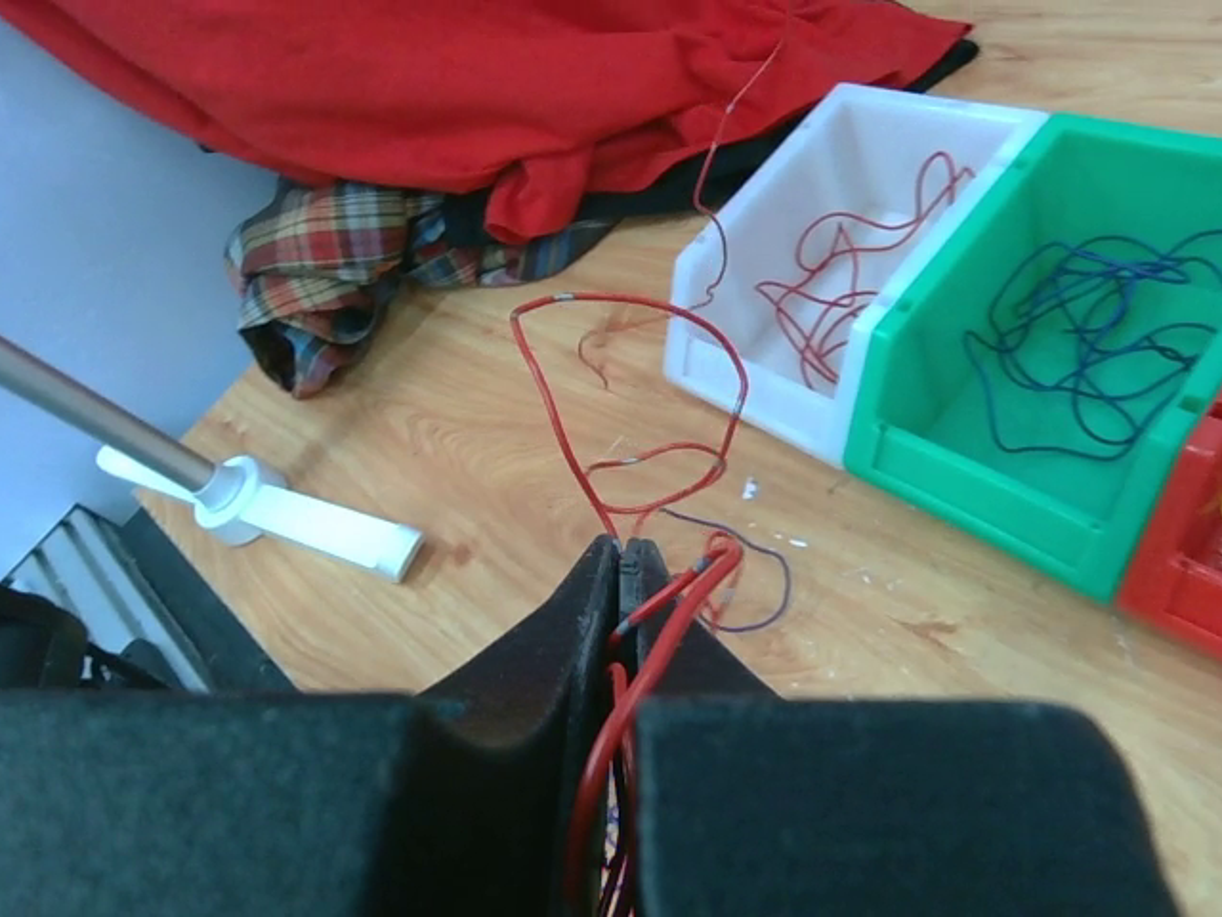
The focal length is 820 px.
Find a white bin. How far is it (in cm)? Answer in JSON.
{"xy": [854, 153], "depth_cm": 45.7}
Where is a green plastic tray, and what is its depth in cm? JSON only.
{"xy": [1108, 180], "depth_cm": 36.3}
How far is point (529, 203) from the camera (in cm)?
55.7
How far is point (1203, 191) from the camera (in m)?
0.34
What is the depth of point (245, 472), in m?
0.56
